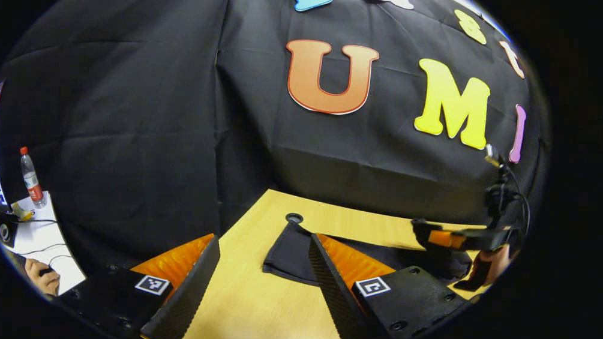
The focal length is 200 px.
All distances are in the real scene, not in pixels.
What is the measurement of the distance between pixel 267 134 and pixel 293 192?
251 mm

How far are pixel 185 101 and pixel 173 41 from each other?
0.822ft

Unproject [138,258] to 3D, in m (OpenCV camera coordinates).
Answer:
(-0.616, 0.420, 0.474)

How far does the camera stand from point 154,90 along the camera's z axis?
402 millimetres

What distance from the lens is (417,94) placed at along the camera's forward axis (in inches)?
18.99

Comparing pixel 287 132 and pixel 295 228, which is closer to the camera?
pixel 295 228

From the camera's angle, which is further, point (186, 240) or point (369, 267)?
point (186, 240)

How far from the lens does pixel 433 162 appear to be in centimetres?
52.1

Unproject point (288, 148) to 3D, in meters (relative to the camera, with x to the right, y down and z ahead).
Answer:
(-0.042, -0.077, 0.613)

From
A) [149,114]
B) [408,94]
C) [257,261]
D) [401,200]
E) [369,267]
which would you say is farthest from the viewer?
[401,200]

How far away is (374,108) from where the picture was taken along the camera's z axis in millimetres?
533

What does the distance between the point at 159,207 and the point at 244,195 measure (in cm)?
33.6

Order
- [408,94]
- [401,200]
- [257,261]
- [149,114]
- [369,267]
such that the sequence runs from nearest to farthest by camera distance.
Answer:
1. [369,267]
2. [257,261]
3. [149,114]
4. [408,94]
5. [401,200]

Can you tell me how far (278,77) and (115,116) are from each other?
21.03 inches

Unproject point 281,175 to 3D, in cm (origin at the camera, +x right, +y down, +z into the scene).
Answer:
(-7.0, 2.4, 66.4)

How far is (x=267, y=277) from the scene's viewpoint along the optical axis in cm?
30.0

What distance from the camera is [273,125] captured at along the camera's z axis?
1.982 feet

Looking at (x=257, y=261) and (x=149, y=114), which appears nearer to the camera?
(x=257, y=261)

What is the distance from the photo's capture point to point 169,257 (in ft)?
0.288

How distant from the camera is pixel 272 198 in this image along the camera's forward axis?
0.604 meters

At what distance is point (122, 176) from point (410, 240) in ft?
2.959

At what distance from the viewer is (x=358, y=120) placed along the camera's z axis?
0.554 meters

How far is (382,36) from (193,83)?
2.178ft
